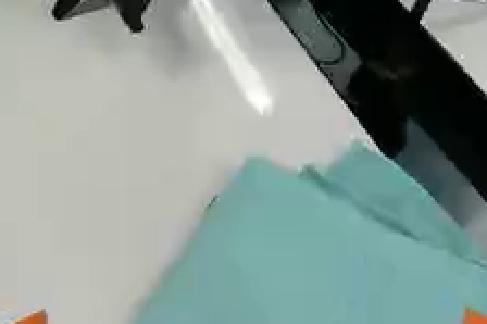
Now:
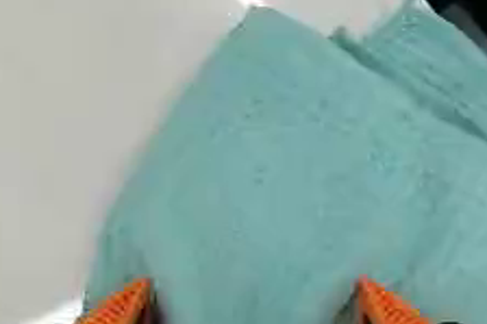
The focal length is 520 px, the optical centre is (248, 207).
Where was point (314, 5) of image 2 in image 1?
[291, 149]
